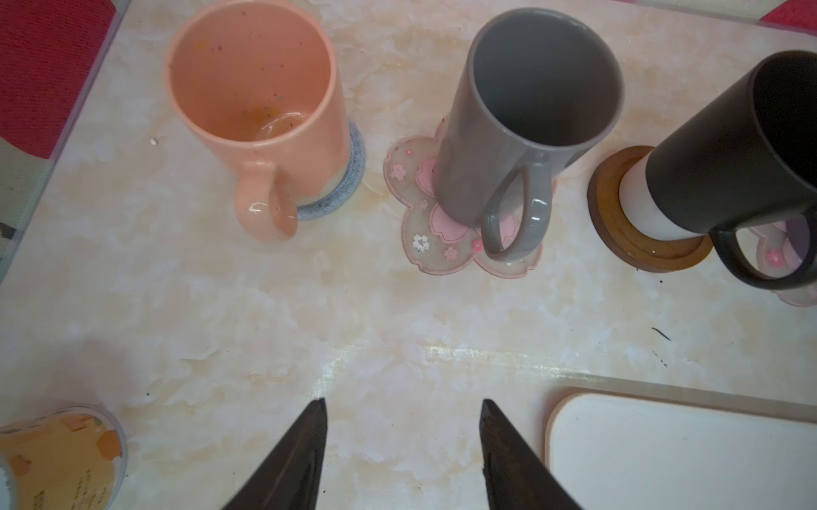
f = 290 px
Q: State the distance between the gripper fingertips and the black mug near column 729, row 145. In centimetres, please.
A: 23 centimetres
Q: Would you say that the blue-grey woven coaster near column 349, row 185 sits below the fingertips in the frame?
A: no
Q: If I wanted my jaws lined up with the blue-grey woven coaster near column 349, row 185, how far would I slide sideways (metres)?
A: 0.05 metres to the left
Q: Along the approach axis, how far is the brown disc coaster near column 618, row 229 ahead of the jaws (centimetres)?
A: 16 centimetres
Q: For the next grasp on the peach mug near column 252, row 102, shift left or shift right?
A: left
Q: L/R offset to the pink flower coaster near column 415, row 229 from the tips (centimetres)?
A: 1 centimetre to the right
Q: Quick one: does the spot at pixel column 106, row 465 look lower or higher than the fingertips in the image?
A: lower
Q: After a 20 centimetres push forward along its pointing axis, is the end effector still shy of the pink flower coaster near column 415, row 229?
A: no
